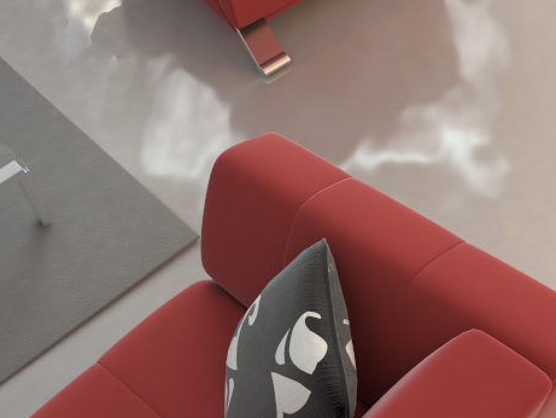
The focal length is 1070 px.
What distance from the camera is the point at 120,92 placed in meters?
3.51

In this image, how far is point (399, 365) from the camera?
80.5 inches

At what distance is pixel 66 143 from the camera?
3.39 meters

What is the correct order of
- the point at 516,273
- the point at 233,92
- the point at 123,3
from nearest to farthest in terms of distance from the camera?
the point at 516,273 < the point at 233,92 < the point at 123,3

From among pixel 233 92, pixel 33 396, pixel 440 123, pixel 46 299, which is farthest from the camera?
pixel 233 92

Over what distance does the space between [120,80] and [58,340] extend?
100cm

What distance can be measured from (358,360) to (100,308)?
1029 mm

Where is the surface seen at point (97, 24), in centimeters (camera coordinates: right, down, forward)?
(-61, -63, 375)

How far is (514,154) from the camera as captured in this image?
307 centimetres

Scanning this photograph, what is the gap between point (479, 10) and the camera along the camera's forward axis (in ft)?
11.5

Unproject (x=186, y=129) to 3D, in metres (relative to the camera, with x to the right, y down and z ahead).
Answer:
(-0.28, -0.24, 3.35)

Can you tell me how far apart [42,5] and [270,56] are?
0.93 metres

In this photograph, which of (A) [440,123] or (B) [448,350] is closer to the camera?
(B) [448,350]

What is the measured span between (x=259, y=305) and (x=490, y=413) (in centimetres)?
56

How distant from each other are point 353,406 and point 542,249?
1164 mm

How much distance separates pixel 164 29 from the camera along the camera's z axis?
368cm

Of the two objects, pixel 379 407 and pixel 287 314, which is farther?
pixel 287 314

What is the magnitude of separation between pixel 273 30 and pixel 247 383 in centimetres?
179

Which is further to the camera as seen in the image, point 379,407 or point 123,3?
point 123,3

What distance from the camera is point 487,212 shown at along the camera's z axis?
9.67 feet

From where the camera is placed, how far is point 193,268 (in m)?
2.99

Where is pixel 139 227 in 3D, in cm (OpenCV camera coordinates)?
(-39, 5, 310)

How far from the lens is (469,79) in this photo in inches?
130
